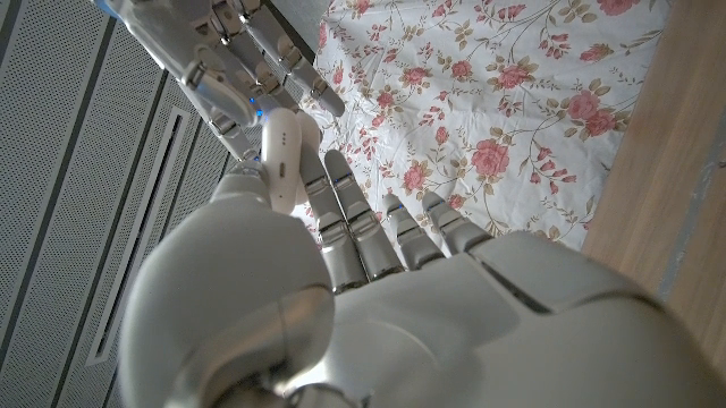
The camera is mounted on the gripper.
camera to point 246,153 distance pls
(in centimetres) Approx. 20.3 centimetres
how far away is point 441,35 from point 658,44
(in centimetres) Approx. 44.1 centimetres
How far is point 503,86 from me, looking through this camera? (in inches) Approx. 24.2 inches
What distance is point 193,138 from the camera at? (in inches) Approx. 49.9 inches
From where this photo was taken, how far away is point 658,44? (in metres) Approx. 0.481 metres
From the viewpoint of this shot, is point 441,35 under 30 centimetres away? Nope
